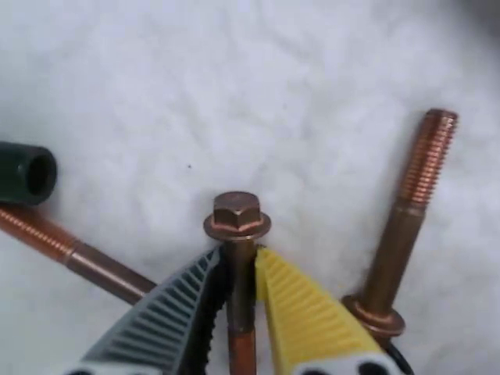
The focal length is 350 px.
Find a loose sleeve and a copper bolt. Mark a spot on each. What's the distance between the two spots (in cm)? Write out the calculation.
Loose sleeve: at (23, 173), depth ≈ 11.6 cm
Copper bolt: at (236, 219), depth ≈ 11.0 cm
Gap across the image ≈ 7.1 cm
Depth gap = 11.6 - 11.0 = 0.6 cm
Straight-line distance = sqrt(gap across the image^2 + depth gap^2) = sqrt(7.1^2 + 0.6^2) = 7.1 cm
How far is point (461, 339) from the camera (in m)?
0.144
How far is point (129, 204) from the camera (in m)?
0.135
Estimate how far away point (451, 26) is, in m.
0.110
